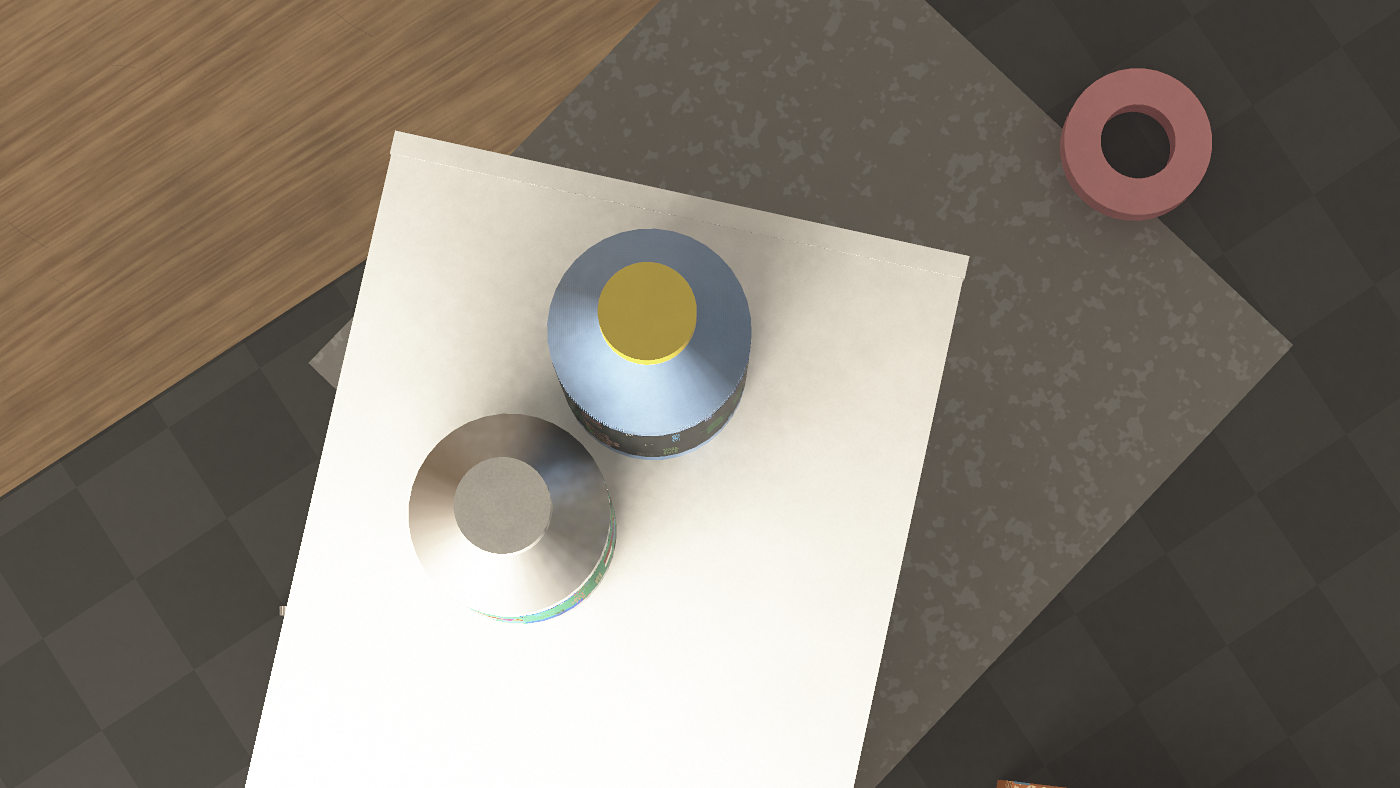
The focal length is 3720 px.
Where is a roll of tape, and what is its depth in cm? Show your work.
Location: (1152, 102)
Edges: (1096, 210), (1175, 79)
Size in the image = sqrt((1175 - 1096)^2 + (210 - 79)^2) = 153 px
True size ≈ 6.6 cm
Distance from the camera = focal length * true size / size in the image = 3720 * 6.6 / 153 = 160.5 cm
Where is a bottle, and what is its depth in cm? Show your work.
Location: (513, 519)
Edges: (477, 419), (545, 621)
Size in the image = sqrt((545 - 477)^2 + (621 - 419)^2) = 213 px
True size ≈ 7.1 cm
Distance from the camera = focal length * true size / size in the image = 3720 * 7.1 / 213 = 124.0 cm
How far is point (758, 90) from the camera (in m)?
1.603
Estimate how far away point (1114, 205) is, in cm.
157.9
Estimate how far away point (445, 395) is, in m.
1.287
